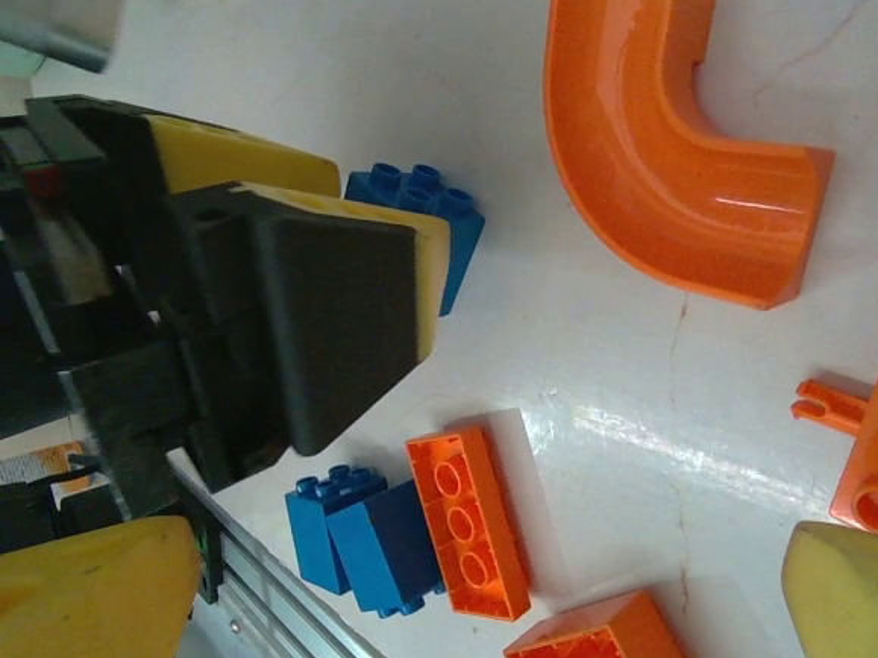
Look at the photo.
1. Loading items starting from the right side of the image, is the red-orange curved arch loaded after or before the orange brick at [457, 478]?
Before
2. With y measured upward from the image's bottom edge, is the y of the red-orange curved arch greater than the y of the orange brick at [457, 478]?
Yes
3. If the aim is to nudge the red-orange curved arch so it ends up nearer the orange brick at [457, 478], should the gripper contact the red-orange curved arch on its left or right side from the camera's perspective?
Right
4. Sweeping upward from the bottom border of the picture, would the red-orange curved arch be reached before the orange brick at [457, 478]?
No
